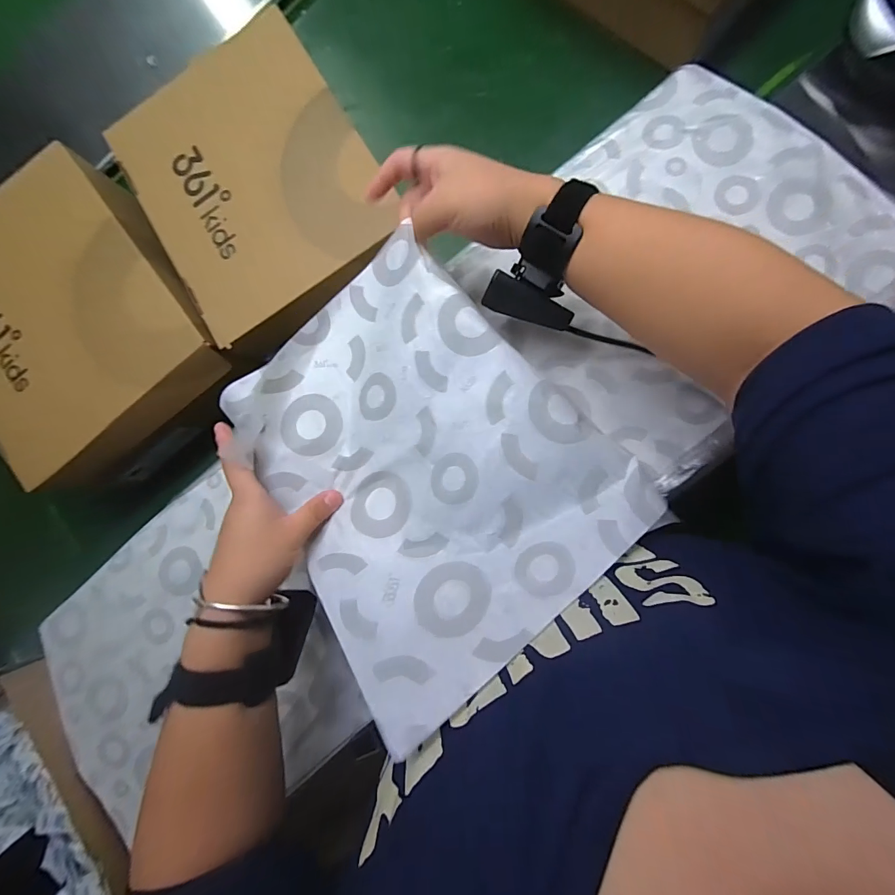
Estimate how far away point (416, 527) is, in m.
0.214
